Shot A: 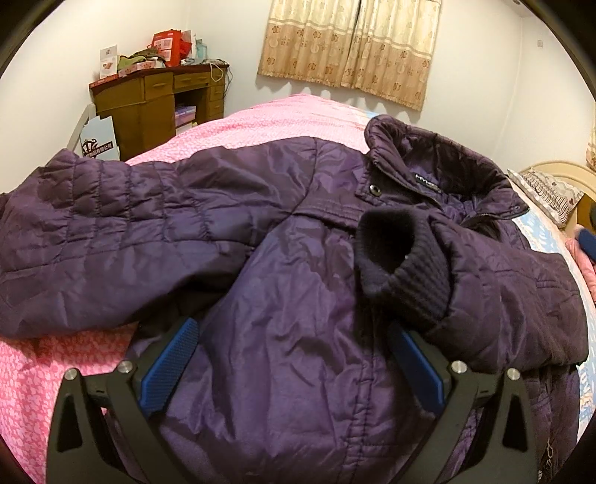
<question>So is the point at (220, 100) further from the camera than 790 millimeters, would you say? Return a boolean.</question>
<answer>True</answer>
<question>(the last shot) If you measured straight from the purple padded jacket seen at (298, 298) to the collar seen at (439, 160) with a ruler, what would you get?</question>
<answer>Somewhere around 322 millimeters.</answer>
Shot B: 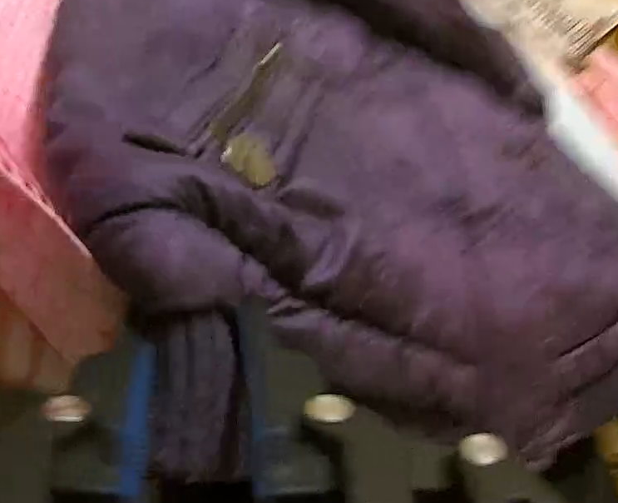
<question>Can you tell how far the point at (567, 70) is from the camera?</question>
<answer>1337 millimeters.</answer>
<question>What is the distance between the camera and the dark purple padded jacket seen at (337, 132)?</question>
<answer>Approximately 211 millimeters.</answer>
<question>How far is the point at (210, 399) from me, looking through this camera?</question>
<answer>Looks like 111 millimeters.</answer>
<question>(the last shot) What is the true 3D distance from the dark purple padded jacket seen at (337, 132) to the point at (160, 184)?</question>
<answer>Just about 103 millimeters.</answer>
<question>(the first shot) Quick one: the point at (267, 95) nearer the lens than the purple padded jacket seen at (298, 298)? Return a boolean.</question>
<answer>False</answer>
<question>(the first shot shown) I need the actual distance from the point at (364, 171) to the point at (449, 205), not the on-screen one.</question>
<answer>Approximately 131 millimeters.</answer>
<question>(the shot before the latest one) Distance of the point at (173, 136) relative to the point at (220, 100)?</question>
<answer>They're about 702 millimeters apart.</answer>
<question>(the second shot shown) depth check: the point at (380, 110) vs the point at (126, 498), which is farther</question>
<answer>The point at (380, 110), it's more distant.</answer>
